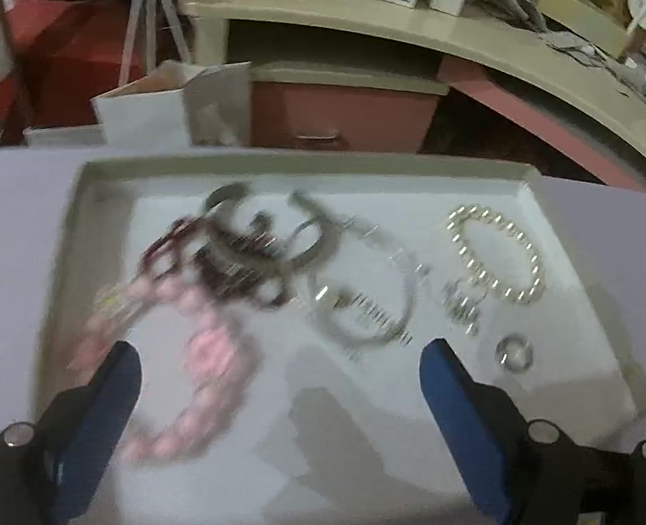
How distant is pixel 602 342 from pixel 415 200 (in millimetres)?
152

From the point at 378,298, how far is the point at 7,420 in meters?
0.19

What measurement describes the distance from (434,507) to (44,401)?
0.545 feet

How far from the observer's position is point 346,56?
58.3 cm

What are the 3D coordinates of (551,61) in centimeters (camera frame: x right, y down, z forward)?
(38.0, -31.5, 57.1)

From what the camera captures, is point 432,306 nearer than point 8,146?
Yes

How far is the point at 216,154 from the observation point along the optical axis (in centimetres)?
22.7

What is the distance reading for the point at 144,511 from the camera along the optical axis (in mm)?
137

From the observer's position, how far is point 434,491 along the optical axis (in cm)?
16.5

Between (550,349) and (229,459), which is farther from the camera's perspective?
(550,349)

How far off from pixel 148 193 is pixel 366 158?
5.08 inches

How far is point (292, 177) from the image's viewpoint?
0.25 meters

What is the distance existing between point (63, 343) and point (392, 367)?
15.0 centimetres

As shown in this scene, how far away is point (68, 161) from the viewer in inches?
9.33

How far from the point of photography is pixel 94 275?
7.49 inches

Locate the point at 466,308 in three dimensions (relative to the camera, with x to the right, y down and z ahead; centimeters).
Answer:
(7.9, 2.6, 22.6)

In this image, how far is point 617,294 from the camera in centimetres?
26.1

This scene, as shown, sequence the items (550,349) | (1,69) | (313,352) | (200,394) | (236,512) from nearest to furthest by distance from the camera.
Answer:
(236,512) → (200,394) → (313,352) → (550,349) → (1,69)

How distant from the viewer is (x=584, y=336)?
0.758 feet

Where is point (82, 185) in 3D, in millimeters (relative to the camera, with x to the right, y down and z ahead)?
(-128, -40, 200)

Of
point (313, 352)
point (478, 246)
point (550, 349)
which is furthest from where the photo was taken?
point (478, 246)

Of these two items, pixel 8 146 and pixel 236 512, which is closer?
pixel 236 512

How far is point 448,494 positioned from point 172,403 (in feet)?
0.42
